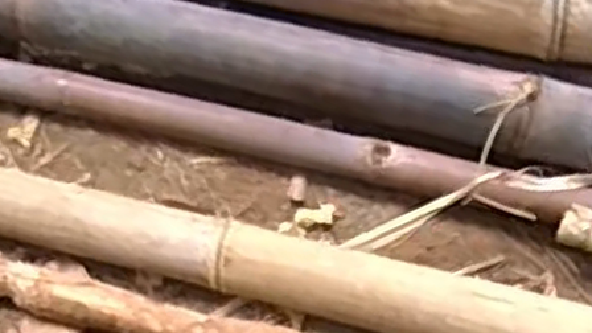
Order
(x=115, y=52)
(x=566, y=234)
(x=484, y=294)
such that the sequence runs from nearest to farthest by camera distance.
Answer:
1. (x=484, y=294)
2. (x=566, y=234)
3. (x=115, y=52)

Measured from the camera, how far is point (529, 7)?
897 mm

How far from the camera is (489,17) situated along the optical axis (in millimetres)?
914

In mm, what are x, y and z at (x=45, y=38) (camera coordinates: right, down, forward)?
(-270, -138, 1006)

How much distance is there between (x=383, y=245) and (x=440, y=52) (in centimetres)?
19.7

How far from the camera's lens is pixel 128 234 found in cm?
83.9

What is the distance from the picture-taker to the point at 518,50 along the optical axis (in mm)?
920

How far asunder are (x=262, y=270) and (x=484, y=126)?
253 millimetres

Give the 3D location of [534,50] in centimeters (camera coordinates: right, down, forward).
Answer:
(22.7, -11.0, 91.3)

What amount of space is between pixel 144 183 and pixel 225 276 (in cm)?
18.3

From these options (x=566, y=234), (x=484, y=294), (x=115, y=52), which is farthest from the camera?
(x=115, y=52)

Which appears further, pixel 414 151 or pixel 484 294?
pixel 414 151

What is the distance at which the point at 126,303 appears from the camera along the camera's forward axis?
0.805 m

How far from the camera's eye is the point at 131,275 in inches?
34.36

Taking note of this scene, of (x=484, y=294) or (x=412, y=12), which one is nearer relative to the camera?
(x=484, y=294)

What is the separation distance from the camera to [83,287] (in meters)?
0.817

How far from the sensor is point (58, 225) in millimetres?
851

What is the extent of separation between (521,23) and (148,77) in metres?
0.394

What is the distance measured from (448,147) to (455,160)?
0.81 inches

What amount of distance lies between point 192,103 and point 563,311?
1.388 feet

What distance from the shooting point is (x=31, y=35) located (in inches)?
39.98

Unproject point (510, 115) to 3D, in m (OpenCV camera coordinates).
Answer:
(0.197, -0.047, 0.877)
